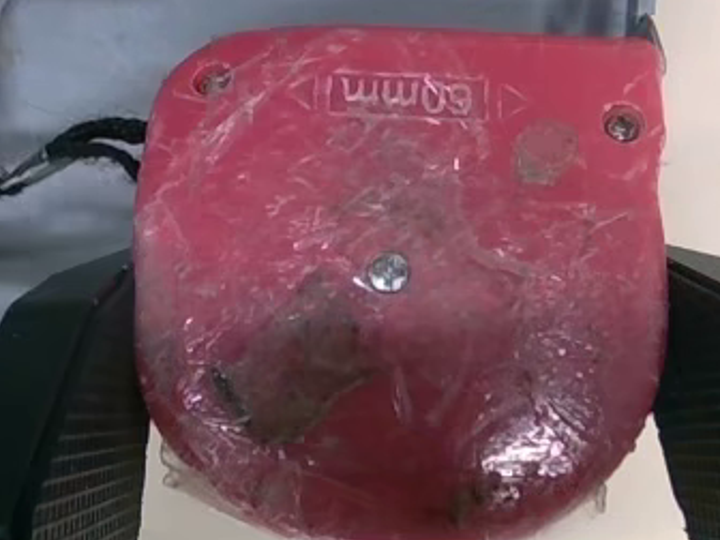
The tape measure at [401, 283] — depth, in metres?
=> 0.086
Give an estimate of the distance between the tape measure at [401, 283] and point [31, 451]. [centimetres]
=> 3.9
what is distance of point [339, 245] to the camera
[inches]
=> 3.4
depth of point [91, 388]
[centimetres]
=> 7.5
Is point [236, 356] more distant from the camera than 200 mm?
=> No.
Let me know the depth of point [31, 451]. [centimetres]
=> 6.4
